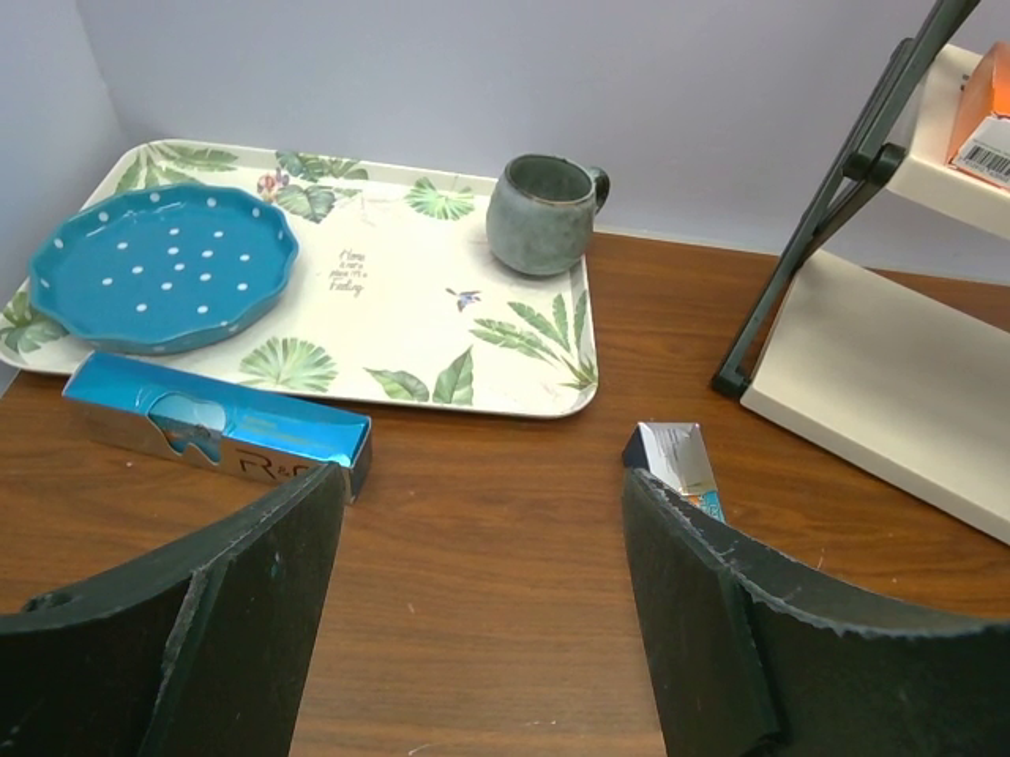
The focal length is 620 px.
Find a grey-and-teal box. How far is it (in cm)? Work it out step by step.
Location: (149, 409)
Endpoints: (66, 388), (369, 461)
Size in the image = sqrt((369 - 66)^2 + (461 - 388)^2) = 312 px
Real size ≈ 19.3 cm
Depth = focal length * real size / size in the image = 620 * 19.3 / 312 = 38.4 cm
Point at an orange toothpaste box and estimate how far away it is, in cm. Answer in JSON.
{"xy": [980, 141], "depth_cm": 32.7}
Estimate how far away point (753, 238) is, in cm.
68.6
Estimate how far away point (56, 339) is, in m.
0.46
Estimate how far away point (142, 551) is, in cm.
37.0
